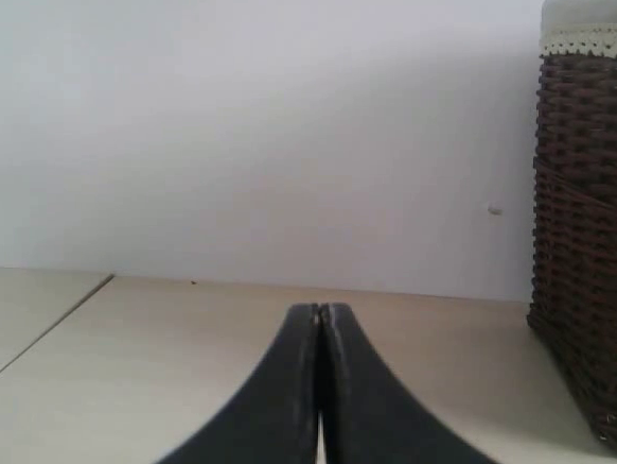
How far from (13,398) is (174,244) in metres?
0.266

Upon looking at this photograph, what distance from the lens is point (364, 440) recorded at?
6.8cm

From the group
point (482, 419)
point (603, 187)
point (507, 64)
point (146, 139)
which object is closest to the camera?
point (603, 187)

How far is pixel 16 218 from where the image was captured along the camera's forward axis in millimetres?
734

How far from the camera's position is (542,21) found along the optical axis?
19.71 inches

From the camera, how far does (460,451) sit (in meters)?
0.066

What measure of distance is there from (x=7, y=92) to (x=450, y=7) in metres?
0.550

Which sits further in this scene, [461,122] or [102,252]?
[102,252]

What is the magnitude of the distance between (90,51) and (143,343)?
1.156 feet

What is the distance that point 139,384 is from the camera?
1.699 ft

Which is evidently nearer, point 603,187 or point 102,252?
point 603,187

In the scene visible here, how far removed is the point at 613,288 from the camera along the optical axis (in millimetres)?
402

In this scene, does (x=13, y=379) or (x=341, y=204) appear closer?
(x=13, y=379)

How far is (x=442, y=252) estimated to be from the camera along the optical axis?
653 mm

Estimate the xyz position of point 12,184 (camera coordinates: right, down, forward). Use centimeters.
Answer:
(-40.0, -6.5, 71.5)

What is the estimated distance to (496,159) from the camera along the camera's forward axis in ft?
1.966

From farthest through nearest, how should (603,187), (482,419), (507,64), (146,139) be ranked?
1. (146,139)
2. (507,64)
3. (482,419)
4. (603,187)

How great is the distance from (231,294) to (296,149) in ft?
0.692

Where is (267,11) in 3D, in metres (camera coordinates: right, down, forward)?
(-0.046, -0.249, 0.579)

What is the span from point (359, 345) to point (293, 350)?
0.012m

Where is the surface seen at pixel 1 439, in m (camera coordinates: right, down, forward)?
(-0.254, 0.171, 0.450)

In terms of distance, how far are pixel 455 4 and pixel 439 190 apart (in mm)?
208

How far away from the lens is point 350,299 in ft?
2.217
